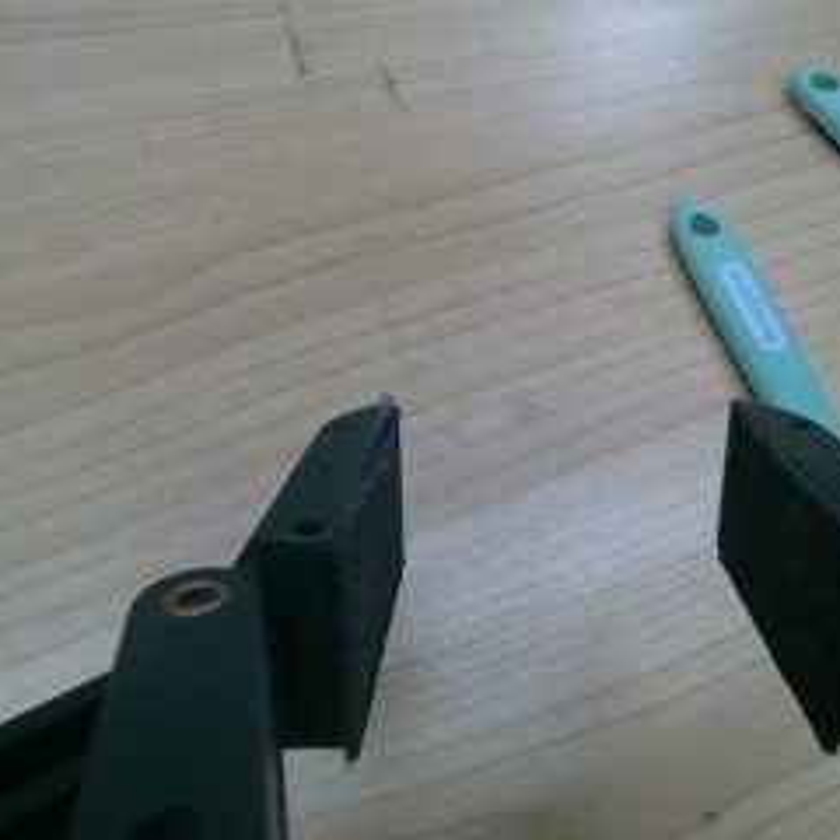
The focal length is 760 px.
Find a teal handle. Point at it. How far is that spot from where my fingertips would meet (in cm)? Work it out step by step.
Where the fingertips would meet: at (556, 464), depth ≈ 11.2 cm
Teal handle: at (736, 295), depth ≈ 16.6 cm
Forward = object depth - fingertip depth = 16.6 - 11.2 = 5.4 cm
Right of the fingertips ≈ 4.5 cm
Down from the fingertips ≈ -3.4 cm
Distance = √(forward² + right² + down²) = √(5.4² + 4.5² + (-3.4)²) = 7.8 cm
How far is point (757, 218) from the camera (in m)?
0.186
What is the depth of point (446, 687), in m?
0.132
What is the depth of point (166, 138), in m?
0.182
